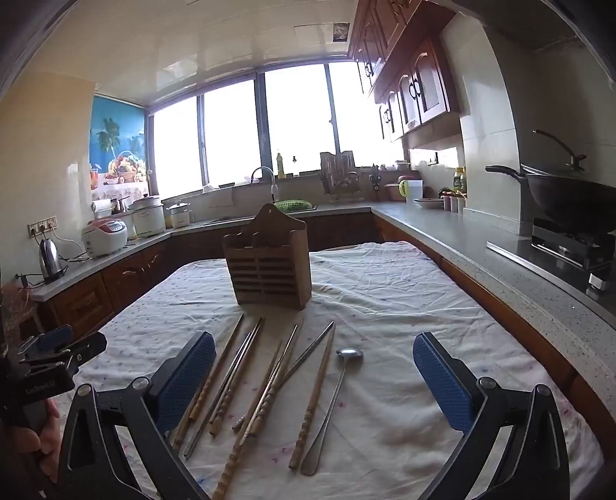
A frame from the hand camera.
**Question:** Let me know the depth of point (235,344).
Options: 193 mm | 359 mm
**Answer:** 359 mm

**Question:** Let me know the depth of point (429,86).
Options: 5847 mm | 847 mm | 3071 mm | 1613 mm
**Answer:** 847 mm

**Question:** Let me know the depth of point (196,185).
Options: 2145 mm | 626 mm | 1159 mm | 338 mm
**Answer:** 2145 mm

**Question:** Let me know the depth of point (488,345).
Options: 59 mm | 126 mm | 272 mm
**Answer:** 272 mm

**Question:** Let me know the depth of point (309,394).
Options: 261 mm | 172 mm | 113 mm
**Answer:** 261 mm

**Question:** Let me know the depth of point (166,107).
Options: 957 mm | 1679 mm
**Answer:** 1679 mm

